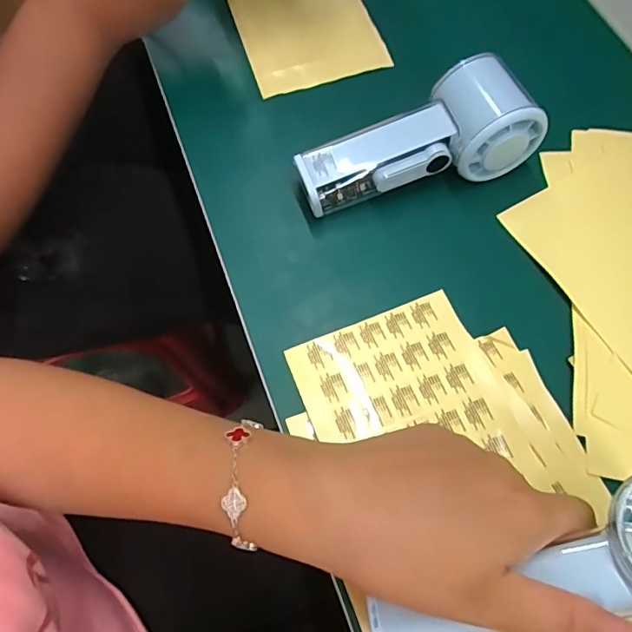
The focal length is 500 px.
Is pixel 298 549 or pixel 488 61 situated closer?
pixel 298 549

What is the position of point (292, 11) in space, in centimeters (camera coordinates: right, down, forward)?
(-1.9, -24.5, 39.9)

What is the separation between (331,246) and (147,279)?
0.30m

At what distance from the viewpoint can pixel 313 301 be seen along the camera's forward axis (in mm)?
306

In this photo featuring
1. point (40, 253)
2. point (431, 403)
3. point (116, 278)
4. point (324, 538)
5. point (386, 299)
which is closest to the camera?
point (324, 538)

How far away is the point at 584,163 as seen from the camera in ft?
1.10

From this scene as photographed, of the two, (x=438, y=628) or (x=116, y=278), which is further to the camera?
(x=116, y=278)

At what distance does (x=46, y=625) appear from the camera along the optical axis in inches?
8.18

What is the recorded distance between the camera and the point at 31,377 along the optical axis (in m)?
0.26

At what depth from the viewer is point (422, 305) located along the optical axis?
0.30 metres

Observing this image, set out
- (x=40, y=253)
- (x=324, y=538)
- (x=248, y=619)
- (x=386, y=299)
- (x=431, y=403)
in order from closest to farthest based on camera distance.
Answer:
(x=324, y=538)
(x=431, y=403)
(x=386, y=299)
(x=248, y=619)
(x=40, y=253)

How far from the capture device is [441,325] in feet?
0.97

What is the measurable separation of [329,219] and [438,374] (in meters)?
0.12

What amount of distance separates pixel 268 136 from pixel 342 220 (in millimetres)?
98

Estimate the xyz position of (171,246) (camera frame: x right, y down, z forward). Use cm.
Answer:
(-16.5, -8.0, 56.6)

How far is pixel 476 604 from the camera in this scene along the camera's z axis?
0.17 m

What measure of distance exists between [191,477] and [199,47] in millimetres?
340

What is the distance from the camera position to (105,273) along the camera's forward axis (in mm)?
539

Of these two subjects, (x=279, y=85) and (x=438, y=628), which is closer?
(x=438, y=628)

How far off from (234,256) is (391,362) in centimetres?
12.1

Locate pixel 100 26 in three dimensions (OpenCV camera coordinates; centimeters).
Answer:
(-14.7, -19.8, 33.8)

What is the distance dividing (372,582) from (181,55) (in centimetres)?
39.0

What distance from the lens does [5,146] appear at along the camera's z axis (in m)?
0.34
